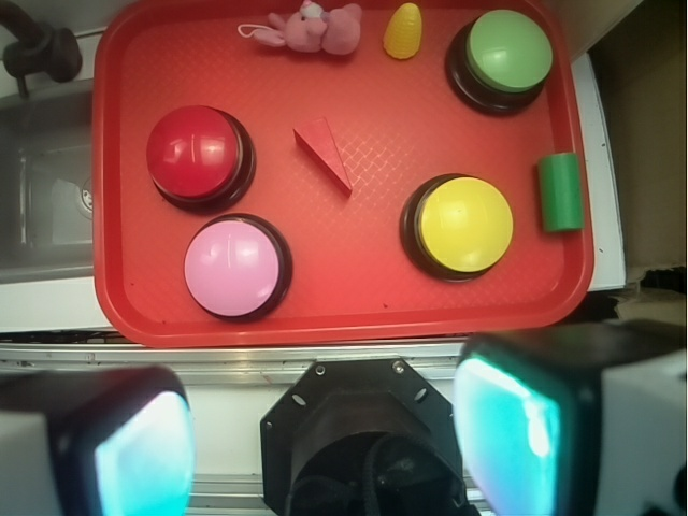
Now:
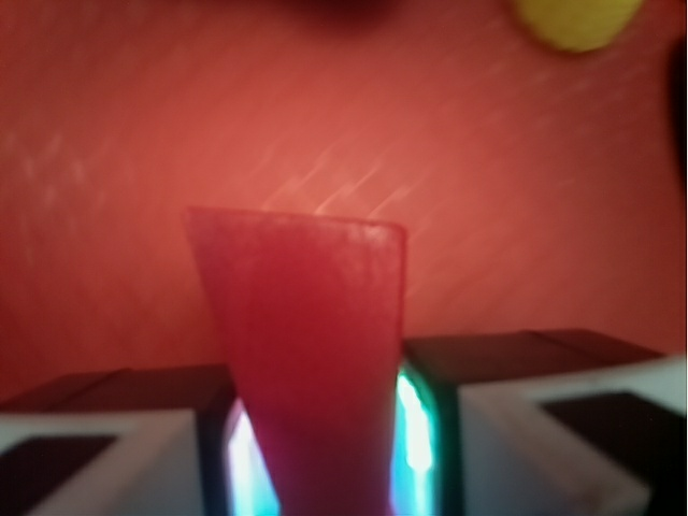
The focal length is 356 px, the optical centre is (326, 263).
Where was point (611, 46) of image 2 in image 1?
[421, 52]
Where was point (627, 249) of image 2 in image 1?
[431, 110]
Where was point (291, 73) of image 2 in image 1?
[329, 78]
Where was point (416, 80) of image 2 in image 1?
[362, 74]
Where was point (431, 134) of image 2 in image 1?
[368, 88]
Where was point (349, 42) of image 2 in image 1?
[343, 67]
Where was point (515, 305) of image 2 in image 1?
[397, 128]
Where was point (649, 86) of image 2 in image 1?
[437, 61]
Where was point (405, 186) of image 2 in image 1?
[362, 102]
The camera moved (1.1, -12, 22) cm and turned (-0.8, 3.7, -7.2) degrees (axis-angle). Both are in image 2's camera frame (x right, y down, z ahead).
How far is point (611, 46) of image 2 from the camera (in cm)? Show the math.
Same point in image 1: (421, 52)
Lens distortion: too large to triangulate
Depth ≈ 8.3 cm
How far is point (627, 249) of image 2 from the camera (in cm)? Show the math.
Same point in image 1: (431, 110)
Lens distortion: too large to triangulate
Depth ≈ 8.2 cm
